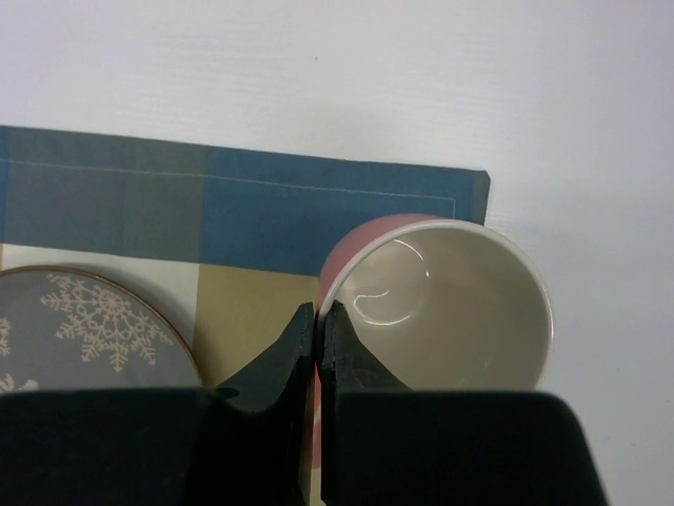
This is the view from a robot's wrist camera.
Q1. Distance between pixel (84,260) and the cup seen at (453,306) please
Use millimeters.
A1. 244

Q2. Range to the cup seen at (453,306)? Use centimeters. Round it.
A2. 19

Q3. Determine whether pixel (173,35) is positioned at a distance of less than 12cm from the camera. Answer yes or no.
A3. No

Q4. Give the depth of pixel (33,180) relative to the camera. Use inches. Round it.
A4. 11

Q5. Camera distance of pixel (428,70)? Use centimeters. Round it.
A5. 27

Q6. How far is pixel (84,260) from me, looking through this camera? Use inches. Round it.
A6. 11

